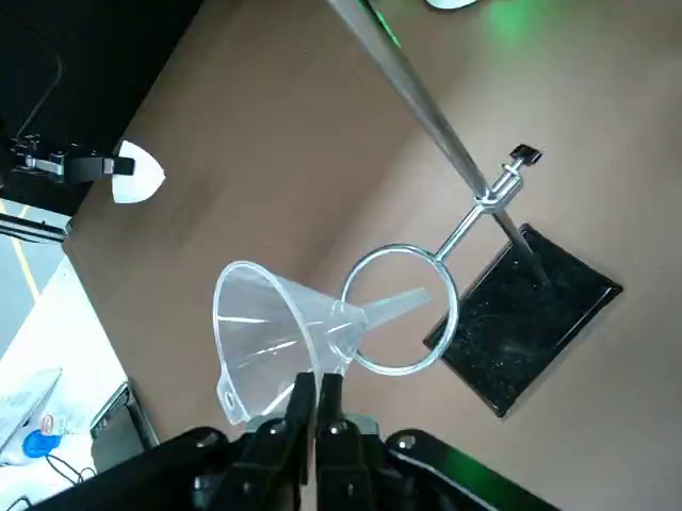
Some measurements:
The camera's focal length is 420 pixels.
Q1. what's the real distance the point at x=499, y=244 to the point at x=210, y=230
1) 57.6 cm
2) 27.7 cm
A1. 1) 57.6 cm

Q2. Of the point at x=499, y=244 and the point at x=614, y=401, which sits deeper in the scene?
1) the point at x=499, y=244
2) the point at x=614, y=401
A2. 1) the point at x=499, y=244

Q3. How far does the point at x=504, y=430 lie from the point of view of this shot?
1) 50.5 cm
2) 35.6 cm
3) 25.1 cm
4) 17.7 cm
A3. 1) 50.5 cm

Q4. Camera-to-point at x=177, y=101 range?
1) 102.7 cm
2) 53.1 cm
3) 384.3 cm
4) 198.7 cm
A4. 1) 102.7 cm

